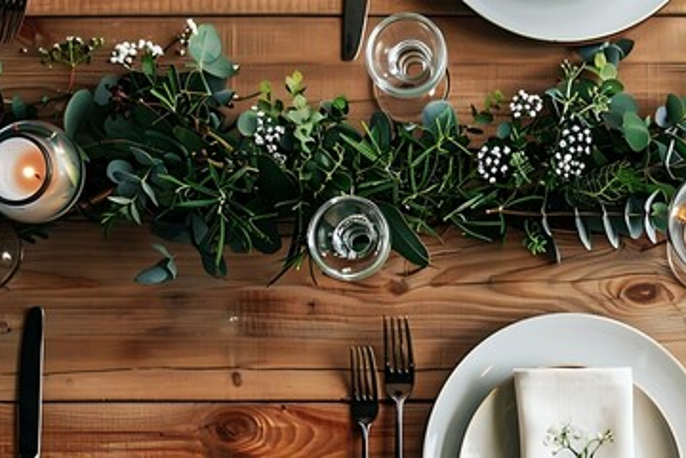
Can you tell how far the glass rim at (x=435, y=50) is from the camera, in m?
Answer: It's about 1.431 m away.
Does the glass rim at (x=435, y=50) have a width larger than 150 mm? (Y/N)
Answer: N.
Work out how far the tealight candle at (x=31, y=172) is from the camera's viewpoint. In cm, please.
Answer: It's 139.0 cm away.
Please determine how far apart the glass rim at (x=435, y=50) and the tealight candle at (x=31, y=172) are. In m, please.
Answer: I'd say 0.324 m.
